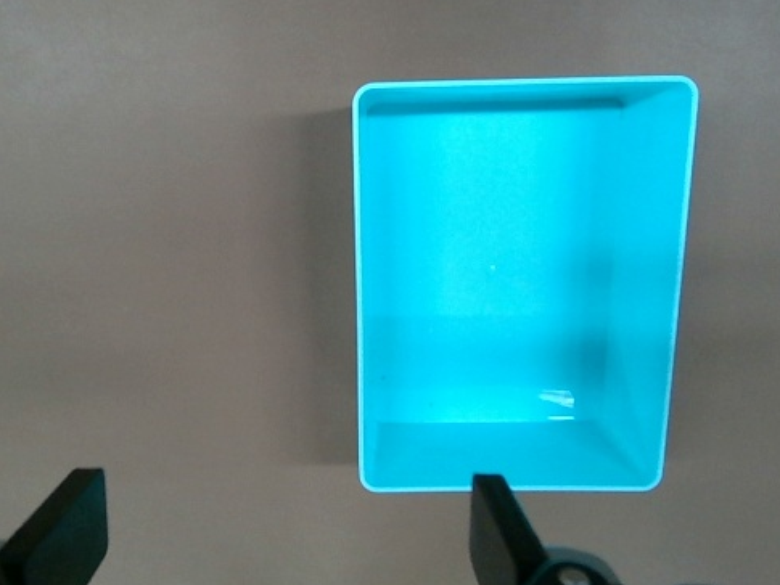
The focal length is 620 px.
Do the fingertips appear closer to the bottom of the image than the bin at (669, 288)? yes
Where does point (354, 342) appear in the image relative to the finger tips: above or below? above
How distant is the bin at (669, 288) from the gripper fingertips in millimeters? 386 mm
